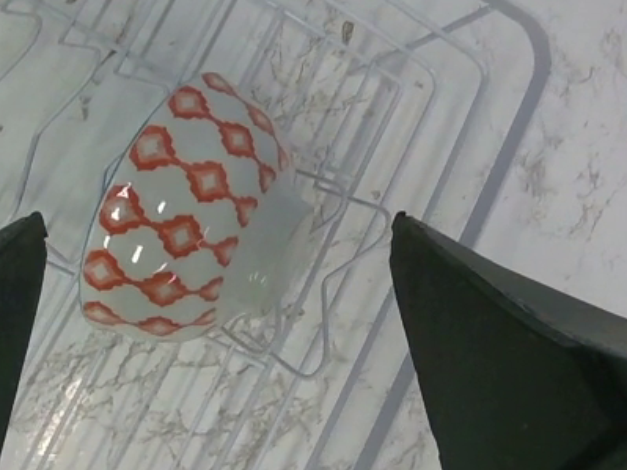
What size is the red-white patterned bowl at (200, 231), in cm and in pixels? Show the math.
Physical size ≈ 9.6 cm
Edge pixels: (142, 338), (260, 111)
Size in pixels = √((260 - 142)² + (338 - 111)²) = 256 px
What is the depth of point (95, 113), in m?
0.32
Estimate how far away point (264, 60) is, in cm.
34.5
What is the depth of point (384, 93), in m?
0.36
